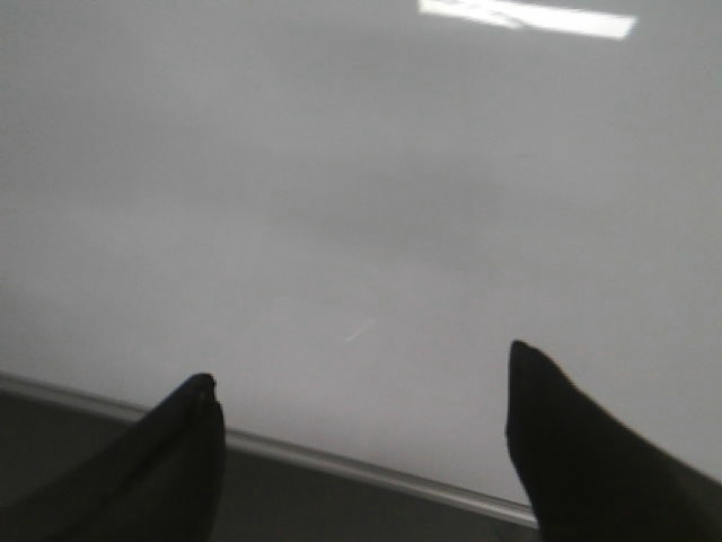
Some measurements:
**How far forward, along the gripper's axis, is the whiteboard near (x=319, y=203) from the tips of the jaws, in centimetres?**
23.3 cm

**Check: the whiteboard lies to the left of the end effector?**
Yes

